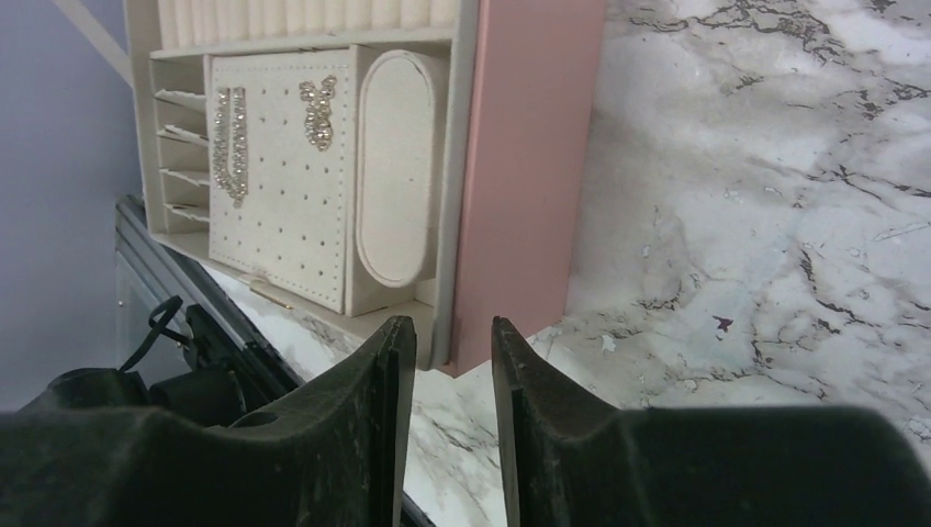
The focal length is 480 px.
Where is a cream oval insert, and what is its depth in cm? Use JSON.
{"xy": [402, 99], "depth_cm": 14.0}
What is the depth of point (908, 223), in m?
0.139
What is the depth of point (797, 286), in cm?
15.8
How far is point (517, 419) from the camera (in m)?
0.071
